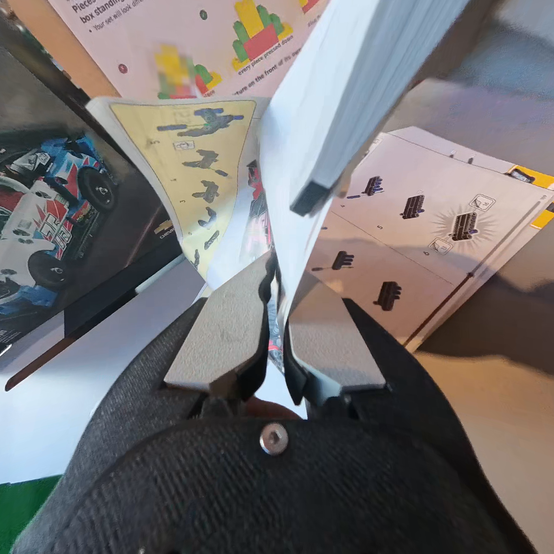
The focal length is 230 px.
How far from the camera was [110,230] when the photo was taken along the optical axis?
1.046 feet

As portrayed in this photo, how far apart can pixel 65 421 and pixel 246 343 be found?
1.210 feet

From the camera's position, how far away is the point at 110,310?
1.168ft

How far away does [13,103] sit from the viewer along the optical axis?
0.648ft

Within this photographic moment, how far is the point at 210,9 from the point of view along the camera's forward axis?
20.7 centimetres

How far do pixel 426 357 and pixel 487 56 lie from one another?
7.93 inches

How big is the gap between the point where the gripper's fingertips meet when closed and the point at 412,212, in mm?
180

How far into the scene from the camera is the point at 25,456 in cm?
29.0

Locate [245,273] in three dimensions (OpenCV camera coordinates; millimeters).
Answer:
(-15, -2, 110)

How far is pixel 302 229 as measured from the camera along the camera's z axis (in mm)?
74

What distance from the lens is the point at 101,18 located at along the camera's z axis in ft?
0.620

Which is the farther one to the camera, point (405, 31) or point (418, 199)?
point (418, 199)

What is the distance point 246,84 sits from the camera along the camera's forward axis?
234 millimetres

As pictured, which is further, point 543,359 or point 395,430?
point 543,359

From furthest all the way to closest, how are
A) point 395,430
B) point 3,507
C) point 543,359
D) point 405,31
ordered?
1. point 3,507
2. point 543,359
3. point 395,430
4. point 405,31

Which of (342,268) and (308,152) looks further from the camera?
(342,268)

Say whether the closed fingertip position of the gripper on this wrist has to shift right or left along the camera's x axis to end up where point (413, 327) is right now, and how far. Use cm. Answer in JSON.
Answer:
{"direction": "right", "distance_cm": 10.6}

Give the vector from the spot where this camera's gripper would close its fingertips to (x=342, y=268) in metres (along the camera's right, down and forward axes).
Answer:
(0.061, 0.007, 0.063)

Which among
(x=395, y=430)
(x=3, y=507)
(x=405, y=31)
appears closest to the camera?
(x=405, y=31)

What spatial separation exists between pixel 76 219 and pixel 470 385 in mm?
441

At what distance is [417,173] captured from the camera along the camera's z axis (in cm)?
26.2

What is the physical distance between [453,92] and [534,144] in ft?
0.398

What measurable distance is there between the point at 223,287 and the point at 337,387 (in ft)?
0.196

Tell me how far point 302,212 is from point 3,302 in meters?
0.480

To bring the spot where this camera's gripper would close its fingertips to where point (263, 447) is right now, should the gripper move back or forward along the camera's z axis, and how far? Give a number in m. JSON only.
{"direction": "back", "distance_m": 0.103}

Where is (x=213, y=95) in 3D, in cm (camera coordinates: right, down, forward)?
(-6.3, -17.9, 23.0)

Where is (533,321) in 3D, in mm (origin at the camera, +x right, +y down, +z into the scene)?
(198, 34, 179)
